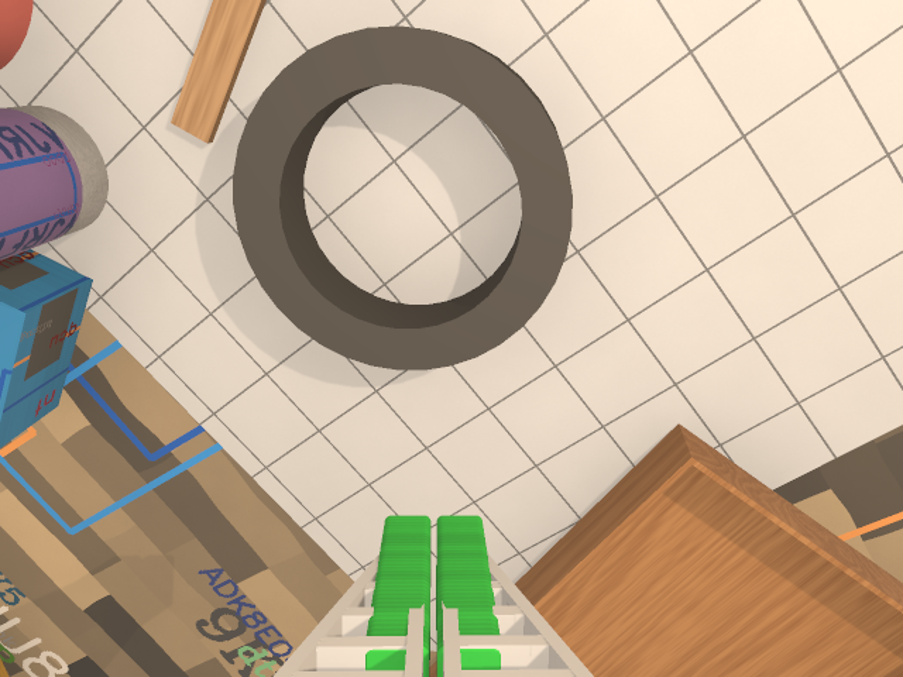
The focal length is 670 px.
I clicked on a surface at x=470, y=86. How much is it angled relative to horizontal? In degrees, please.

0

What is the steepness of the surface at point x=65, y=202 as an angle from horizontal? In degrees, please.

90

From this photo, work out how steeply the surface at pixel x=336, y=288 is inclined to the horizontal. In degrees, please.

90

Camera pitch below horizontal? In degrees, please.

66

